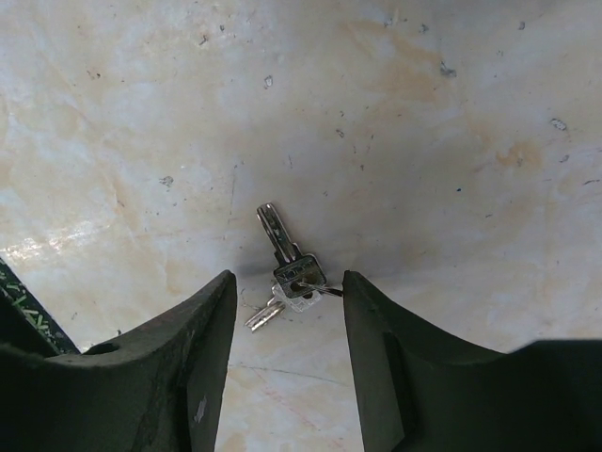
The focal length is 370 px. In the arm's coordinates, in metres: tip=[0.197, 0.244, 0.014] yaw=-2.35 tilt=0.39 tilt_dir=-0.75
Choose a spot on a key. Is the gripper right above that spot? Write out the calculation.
Key: pixel (299, 267)
Going straight down, the gripper lands at: (291, 277)
Gap right in the image: about 0.003 m
Gap up in the image: about 0.004 m
Image right, in the arm's axes = (cos(yaw), sin(yaw)) = (cos(-2.35), sin(-2.35)) = (-0.703, -0.711)
Image up, in the arm's axes = (-sin(yaw), cos(yaw)) = (0.711, -0.703)
Move = gap right * image right + gap up * image up = 0.003 * (-0.703, -0.711) + 0.004 * (0.711, -0.703) = (0.001, -0.005) m
New position = tip + move = (0.197, 0.244) + (0.001, -0.005) = (0.198, 0.239) m
Distance to move = sqrt(0.001^2 + (-0.005)^2) = 0.005 m
Lined up (within 0.02 m)? 0.005 < 0.02, so yes
